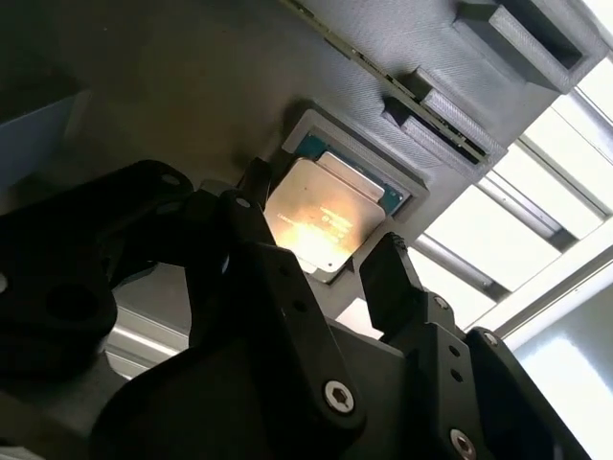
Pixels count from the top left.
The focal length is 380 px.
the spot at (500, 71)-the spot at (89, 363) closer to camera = spot at (89, 363)
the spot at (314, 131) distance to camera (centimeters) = 13.2
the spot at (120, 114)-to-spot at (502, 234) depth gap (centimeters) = 3.9
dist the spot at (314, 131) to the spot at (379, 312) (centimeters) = 6.6
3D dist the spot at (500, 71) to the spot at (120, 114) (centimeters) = 13.7
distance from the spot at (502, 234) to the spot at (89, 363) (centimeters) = 17.4
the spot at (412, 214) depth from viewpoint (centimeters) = 15.2
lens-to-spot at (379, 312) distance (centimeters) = 12.9
